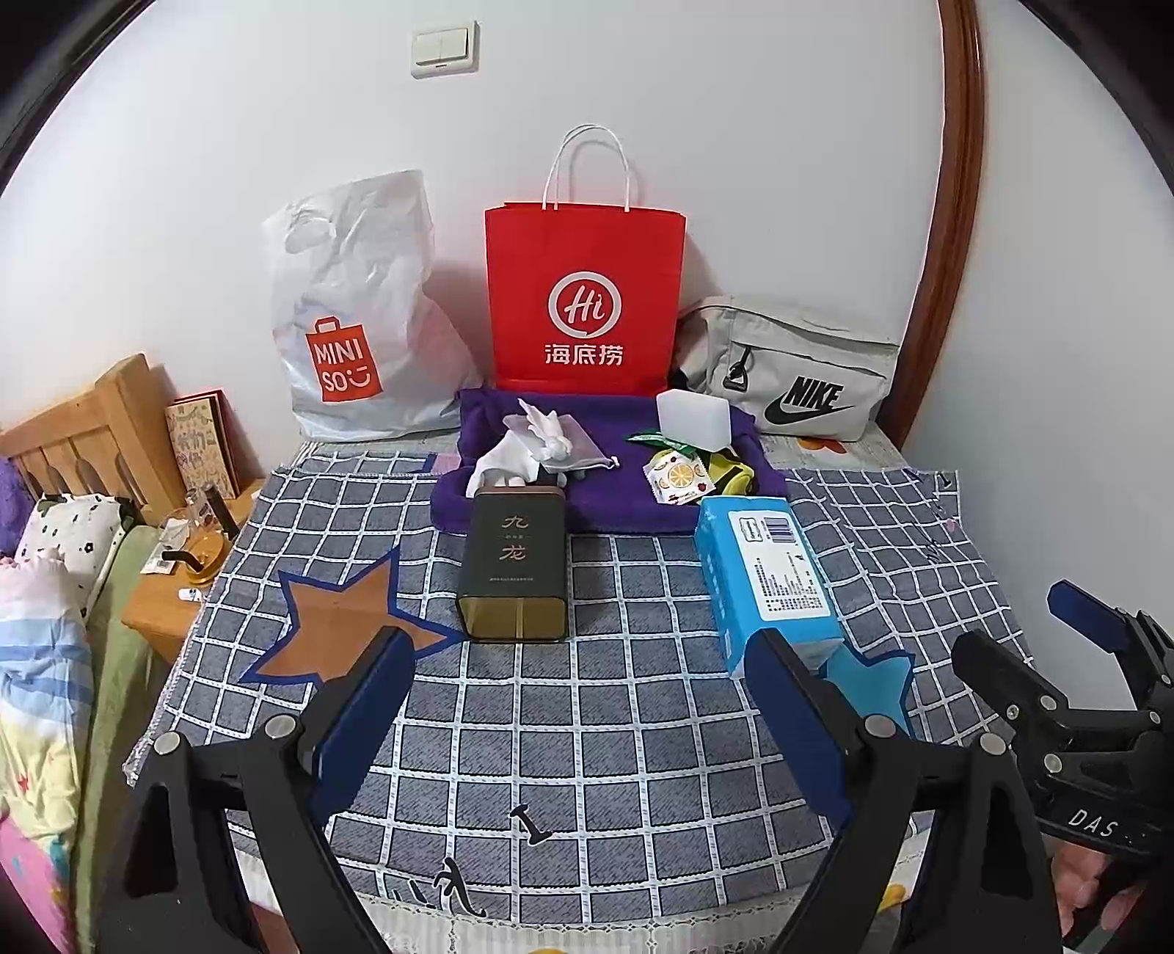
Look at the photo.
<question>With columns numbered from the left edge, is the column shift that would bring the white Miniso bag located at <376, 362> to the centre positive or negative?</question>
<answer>positive</answer>
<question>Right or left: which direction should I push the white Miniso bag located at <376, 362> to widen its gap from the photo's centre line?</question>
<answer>left</answer>
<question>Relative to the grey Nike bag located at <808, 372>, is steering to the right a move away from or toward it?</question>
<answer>toward</answer>
